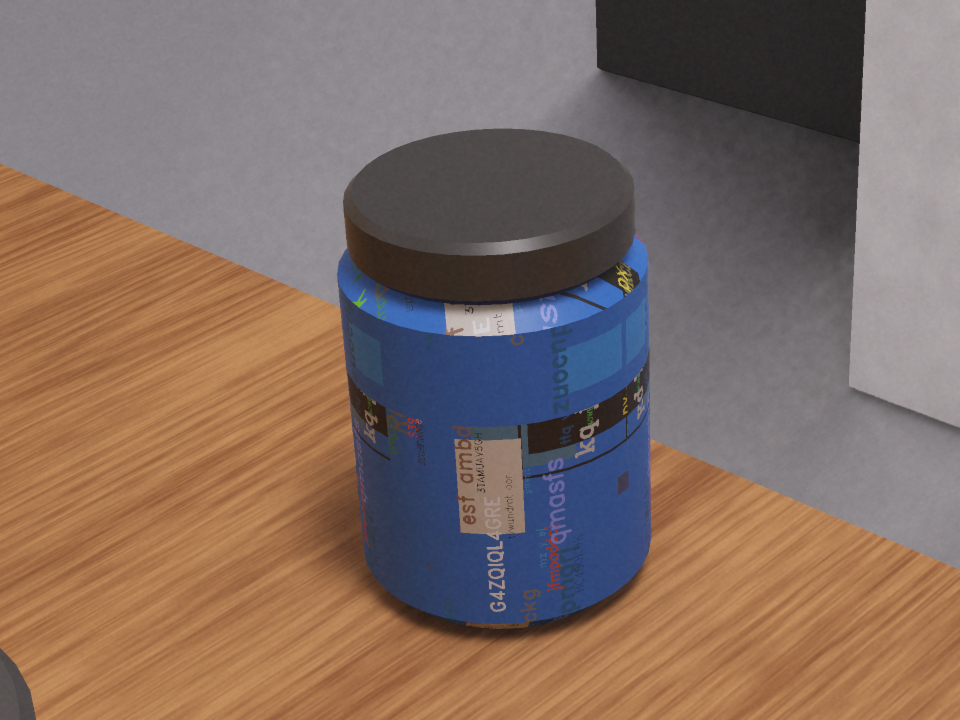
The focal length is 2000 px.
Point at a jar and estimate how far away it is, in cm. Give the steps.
Pixel: (498, 374)
Endpoints: (486, 129), (506, 628)
Size in the image = √((506 - 486)² + (628 - 129)²) = 499 px
Physical size ≈ 11.8 cm
Depth = focal length · physical size / size in the image = 2000 · 11.8 / 499 = 47.3 cm
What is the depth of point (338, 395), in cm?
57.8
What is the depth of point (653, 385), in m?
2.020
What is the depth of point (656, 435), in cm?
193.7
